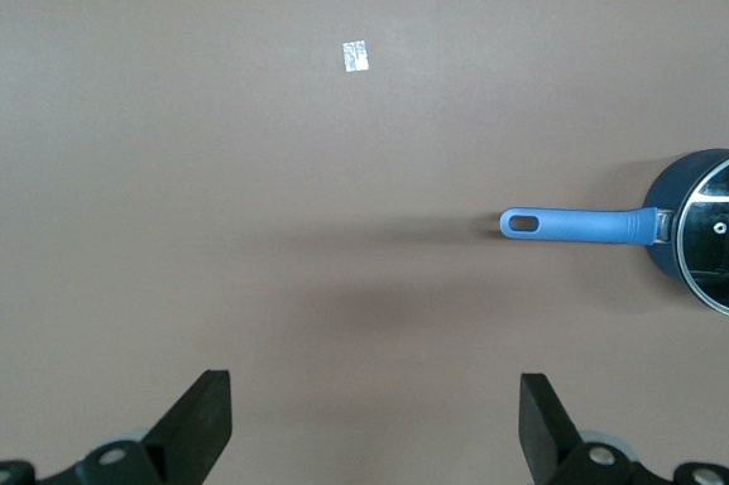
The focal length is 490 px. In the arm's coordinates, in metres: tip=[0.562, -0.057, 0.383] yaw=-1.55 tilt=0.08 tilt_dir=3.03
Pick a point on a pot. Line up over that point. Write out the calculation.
Pot: pixel (682, 192)
Going straight down, the gripper lands at: (402, 194)
Error right in the picture ≈ 0.275 m
Error up in the picture ≈ 0.008 m
Picture right, in the arm's axes = (cos(yaw), sin(yaw)) = (cos(-1.55), sin(-1.55)) = (0.021, -1.000)
Picture up, in the arm's axes = (-sin(yaw), cos(yaw)) = (1.000, 0.021)
Move = error right × picture right + error up × picture up = 0.275 × (0.021, -1.000) + 0.008 × (1.000, 0.021) = (0.014, -0.275) m
Target = tip + move = (0.562, -0.057) + (0.014, -0.275) = (0.576, -0.332) m
Distance to move = √(0.014² + (-0.275)²) = 0.275 m
Already lined up (within 0.02 m)? 0.275 ≥ 0.02, so no
